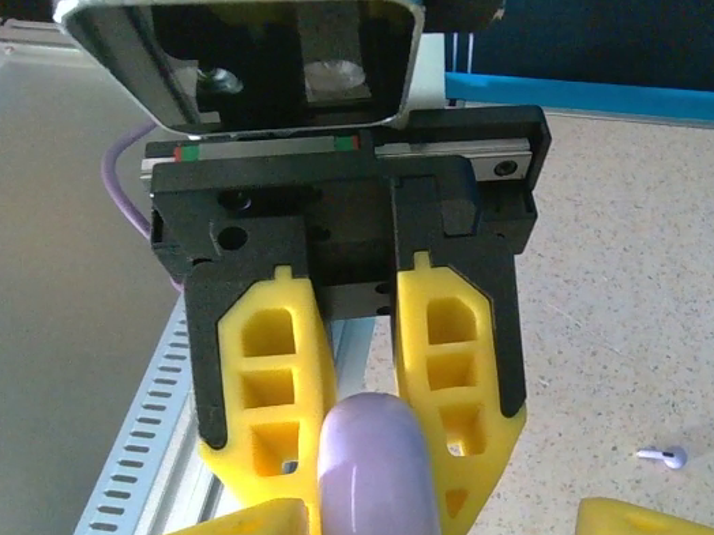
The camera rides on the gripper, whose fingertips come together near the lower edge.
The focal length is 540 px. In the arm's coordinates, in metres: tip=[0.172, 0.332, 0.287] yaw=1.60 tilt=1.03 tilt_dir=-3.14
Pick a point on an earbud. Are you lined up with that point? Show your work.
Earbud: at (672, 456)
Spot straight below the gripper: (441, 524)
Offset right in the image ≈ 0.172 m
Offset up in the image ≈ 0.104 m
Image right, in the arm's axes = (cos(yaw), sin(yaw)) = (cos(1.60), sin(1.60)) = (-0.029, 1.000)
Image up, in the arm's axes = (-sin(yaw), cos(yaw)) = (-1.000, -0.029)
Move = offset right · image right + offset up · image up = 0.172 · (-0.029, 1.000) + 0.104 · (-1.000, -0.029) = (-0.109, 0.169) m
Goal = tip + move = (0.172, 0.332) + (-0.109, 0.169) = (0.063, 0.501) m
Length of the move = √((-0.109)² + 0.169²) = 0.201 m
Lined up (within 0.02 m)? 0.201 ≥ 0.02, so no
